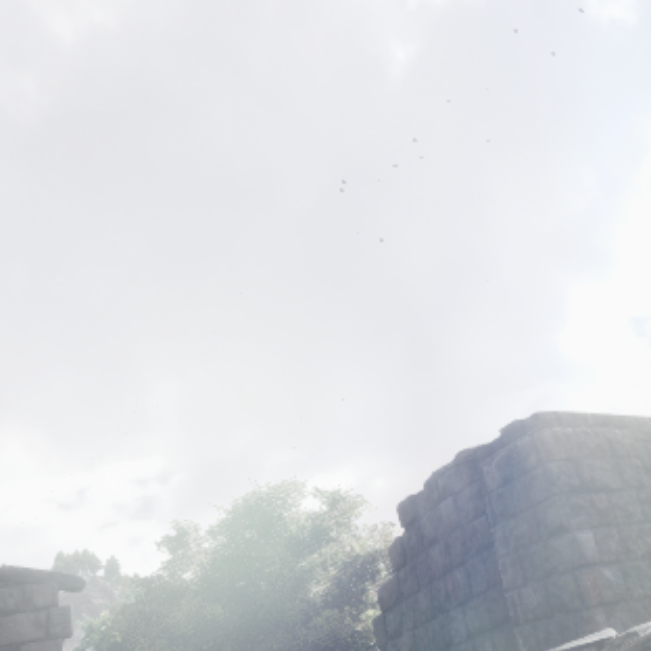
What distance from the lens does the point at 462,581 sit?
822 cm

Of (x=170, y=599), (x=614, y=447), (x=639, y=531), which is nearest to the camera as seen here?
(x=639, y=531)

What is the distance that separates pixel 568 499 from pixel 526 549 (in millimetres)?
787

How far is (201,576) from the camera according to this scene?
22454 millimetres

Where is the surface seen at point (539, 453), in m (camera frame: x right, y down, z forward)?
(2.24, 1.37, 6.55)

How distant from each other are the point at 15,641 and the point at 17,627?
8.1 inches

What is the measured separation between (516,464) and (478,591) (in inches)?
81.5

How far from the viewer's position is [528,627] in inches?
252

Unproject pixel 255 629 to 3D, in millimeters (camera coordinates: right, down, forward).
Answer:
(-1703, 8094, 17428)

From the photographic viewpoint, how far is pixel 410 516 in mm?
9418

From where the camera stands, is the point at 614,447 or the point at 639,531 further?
the point at 614,447

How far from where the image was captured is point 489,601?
7664 millimetres

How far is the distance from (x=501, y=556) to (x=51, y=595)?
743 centimetres

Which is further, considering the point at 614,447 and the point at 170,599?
the point at 170,599

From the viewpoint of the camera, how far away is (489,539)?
7.75 m

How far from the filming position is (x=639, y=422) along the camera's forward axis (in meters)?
7.70

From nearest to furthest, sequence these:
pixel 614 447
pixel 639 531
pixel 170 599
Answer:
pixel 639 531
pixel 614 447
pixel 170 599

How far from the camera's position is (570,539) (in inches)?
235

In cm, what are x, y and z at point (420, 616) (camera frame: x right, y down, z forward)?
(139, 420, 909)

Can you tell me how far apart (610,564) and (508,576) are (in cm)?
124

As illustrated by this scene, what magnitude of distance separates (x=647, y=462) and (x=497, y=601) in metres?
2.46

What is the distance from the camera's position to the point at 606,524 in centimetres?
618
